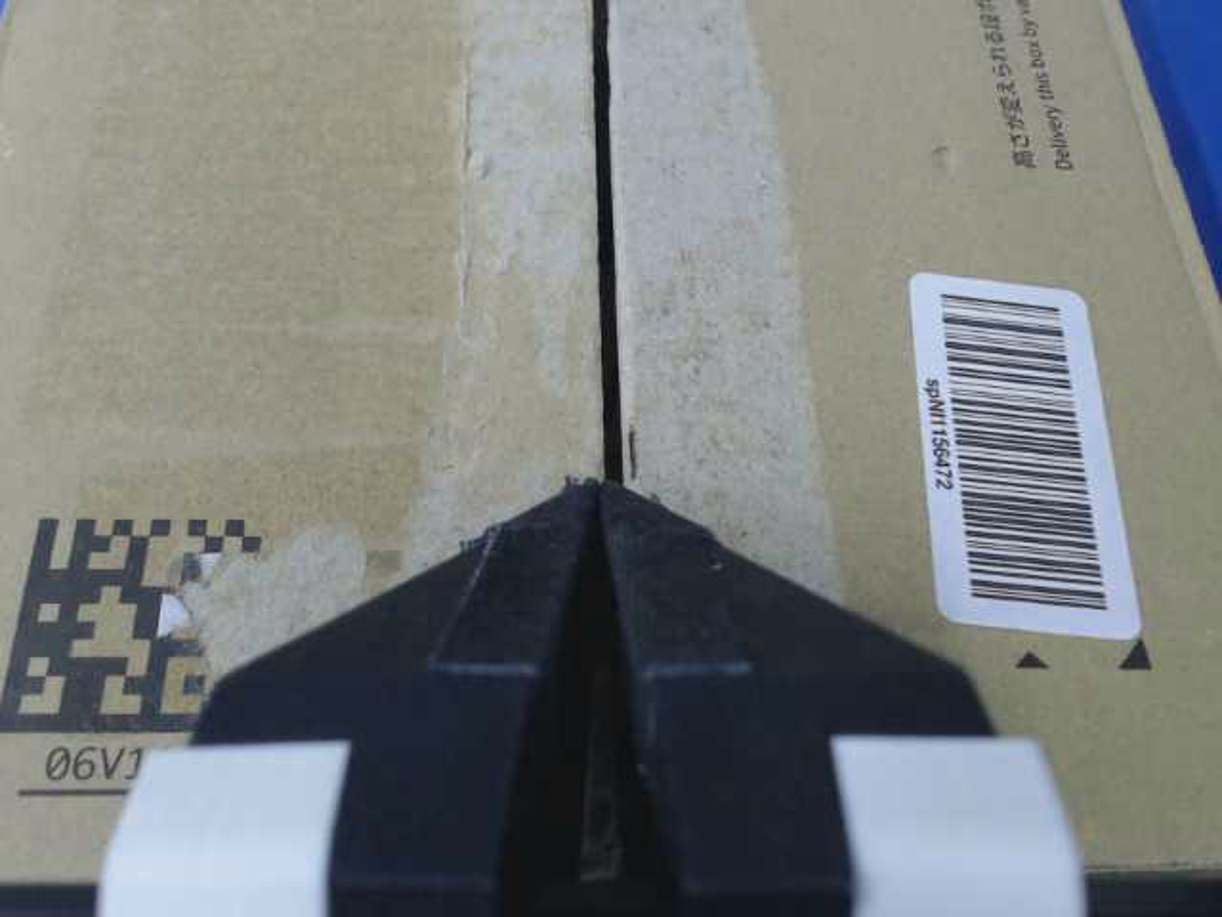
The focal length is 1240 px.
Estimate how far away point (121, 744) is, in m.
0.15
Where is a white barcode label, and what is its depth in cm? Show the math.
Pixel: (1028, 539)
Edges: (927, 466), (1110, 447)
Size in pixels = √((1110 - 927)² + (466 - 447)²) = 184 px
Physical size ≈ 2.8 cm
Depth = focal length × physical size / size in pixels = 1240 × 2.8 / 184 = 18.9 cm
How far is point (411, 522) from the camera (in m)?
0.17
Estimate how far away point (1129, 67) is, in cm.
21.9
